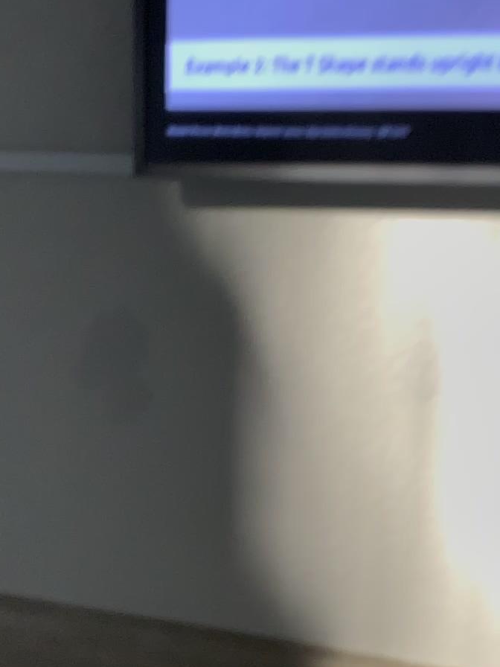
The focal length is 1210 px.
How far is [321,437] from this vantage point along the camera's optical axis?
6.51 ft

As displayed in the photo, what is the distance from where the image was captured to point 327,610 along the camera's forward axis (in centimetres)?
203

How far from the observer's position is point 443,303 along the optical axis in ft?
6.18

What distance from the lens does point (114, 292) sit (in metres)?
2.04

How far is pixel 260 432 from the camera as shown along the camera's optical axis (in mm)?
2009

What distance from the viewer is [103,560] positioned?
7.03 feet

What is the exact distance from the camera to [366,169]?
183 centimetres

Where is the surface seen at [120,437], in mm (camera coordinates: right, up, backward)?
(-225, -181, -2088)

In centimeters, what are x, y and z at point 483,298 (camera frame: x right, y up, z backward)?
(35, 5, -186)

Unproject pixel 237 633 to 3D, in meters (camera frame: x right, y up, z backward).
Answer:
(-0.02, -0.52, -2.08)

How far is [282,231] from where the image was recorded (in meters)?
1.94

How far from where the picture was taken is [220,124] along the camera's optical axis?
185 centimetres
